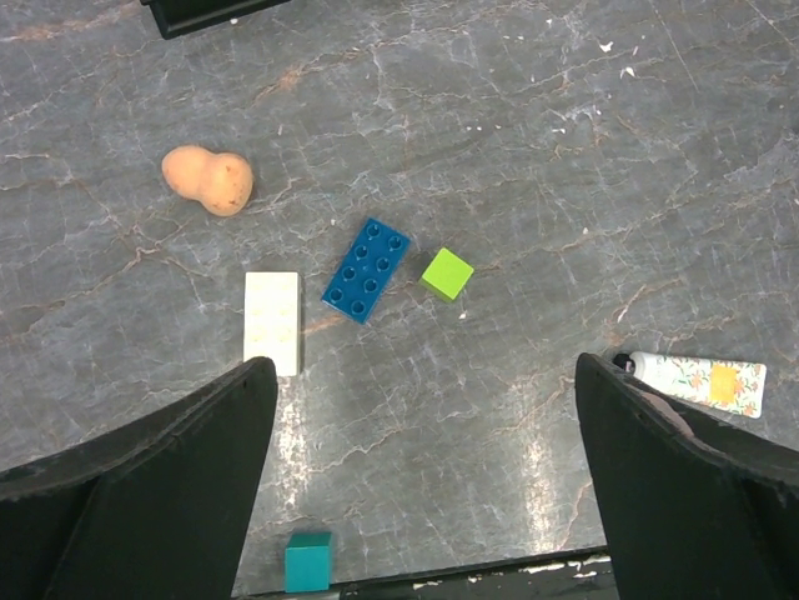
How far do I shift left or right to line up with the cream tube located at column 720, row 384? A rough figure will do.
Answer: right by 20 centimeters
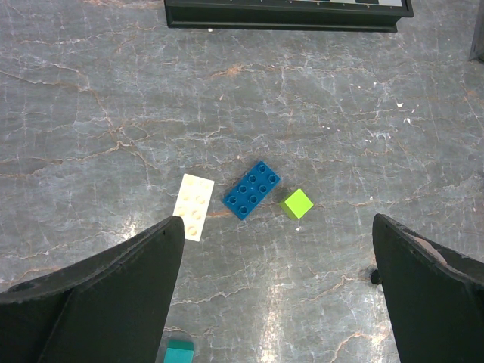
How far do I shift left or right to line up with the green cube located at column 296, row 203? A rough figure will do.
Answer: right by 2 centimeters
